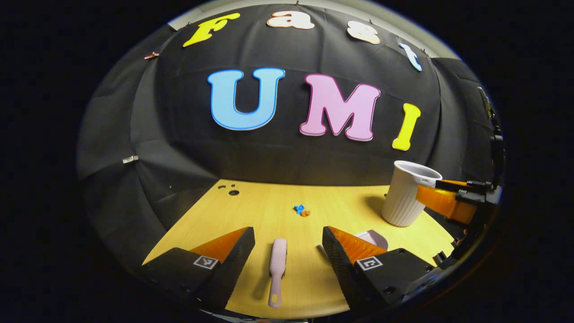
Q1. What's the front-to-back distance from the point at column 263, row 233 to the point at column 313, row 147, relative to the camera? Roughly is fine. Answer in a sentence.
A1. The point at column 313, row 147 sits 18 centimeters further back.

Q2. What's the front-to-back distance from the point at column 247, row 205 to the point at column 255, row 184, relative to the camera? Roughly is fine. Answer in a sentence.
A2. The point at column 255, row 184 sits 17 centimeters further back.

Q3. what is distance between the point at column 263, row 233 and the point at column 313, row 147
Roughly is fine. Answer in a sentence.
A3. I get 42 centimeters.

